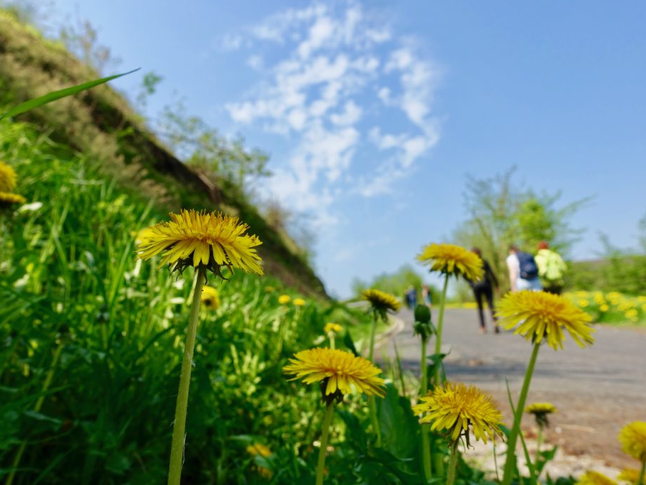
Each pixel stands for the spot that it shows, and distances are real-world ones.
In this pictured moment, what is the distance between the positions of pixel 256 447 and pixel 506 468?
882mm

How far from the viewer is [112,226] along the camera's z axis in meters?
2.76

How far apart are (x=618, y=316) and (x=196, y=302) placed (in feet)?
42.4

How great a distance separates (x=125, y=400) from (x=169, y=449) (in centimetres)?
21

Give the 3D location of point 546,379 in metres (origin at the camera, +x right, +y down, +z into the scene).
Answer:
(2.14, 1.31, 3.79)

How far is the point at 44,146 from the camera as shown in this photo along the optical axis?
12.4 ft

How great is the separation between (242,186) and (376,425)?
41.4 ft

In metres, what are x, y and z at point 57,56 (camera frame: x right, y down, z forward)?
(-5.90, -4.13, 8.85)

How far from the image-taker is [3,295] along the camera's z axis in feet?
5.21

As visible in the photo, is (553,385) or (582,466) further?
(553,385)

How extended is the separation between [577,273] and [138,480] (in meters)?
23.8

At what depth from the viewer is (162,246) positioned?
0.55 m

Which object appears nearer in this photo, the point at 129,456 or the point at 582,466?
the point at 129,456

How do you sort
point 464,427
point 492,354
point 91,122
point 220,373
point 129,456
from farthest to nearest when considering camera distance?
point 91,122, point 492,354, point 220,373, point 129,456, point 464,427

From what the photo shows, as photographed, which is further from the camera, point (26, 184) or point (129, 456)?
point (26, 184)

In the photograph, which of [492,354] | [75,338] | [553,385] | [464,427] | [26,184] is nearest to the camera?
[464,427]

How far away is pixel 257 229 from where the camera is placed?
1102 centimetres

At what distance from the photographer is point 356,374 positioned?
643mm

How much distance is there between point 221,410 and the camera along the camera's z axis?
1.60 metres

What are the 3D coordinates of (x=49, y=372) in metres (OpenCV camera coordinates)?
(-0.79, 0.38, 1.16)

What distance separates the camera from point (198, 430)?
4.00 ft

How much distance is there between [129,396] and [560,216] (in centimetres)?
2550

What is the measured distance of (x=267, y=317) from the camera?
2.90 metres
